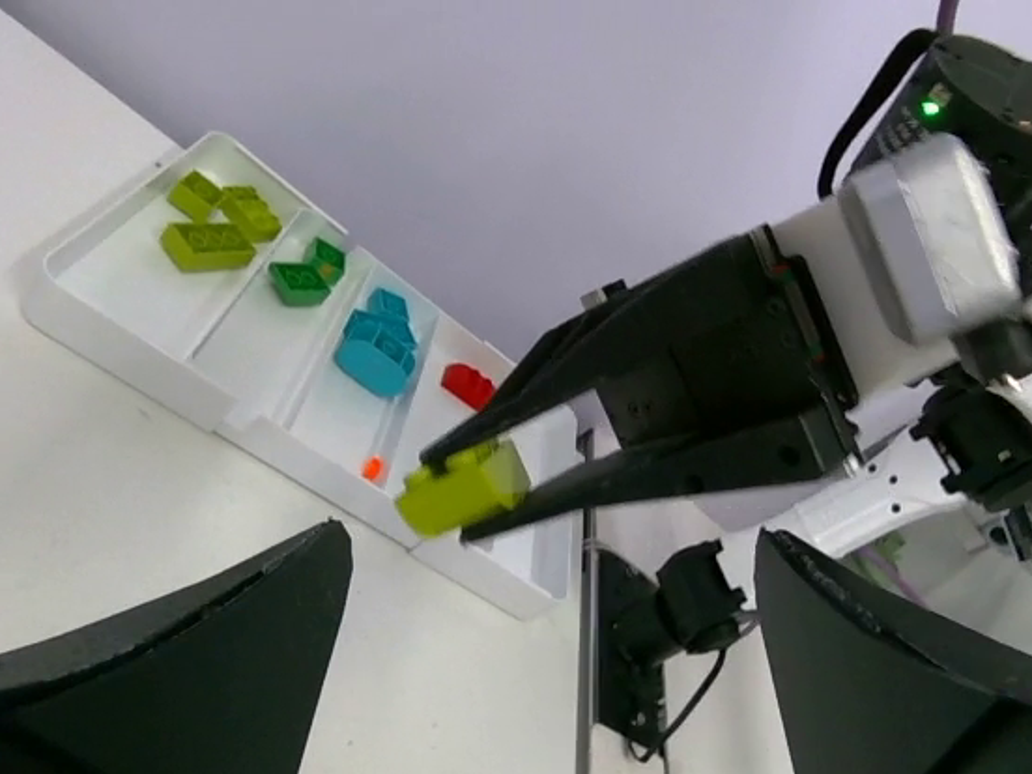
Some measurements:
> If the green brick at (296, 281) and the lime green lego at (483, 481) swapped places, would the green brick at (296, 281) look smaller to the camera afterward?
no
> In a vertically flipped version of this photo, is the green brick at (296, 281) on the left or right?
left
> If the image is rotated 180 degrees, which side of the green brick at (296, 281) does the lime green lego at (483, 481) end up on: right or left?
left
